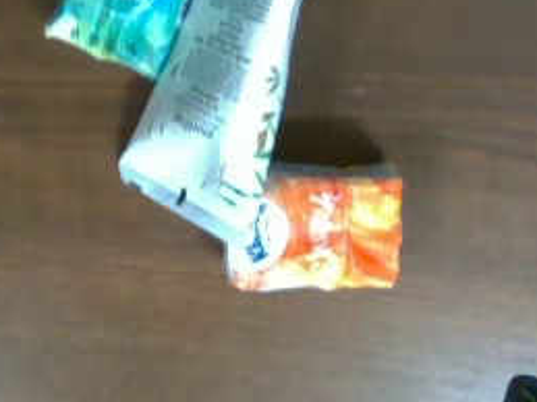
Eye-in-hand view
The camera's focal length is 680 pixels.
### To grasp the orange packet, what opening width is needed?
6.4 centimeters.

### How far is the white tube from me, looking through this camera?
28.0 centimeters.

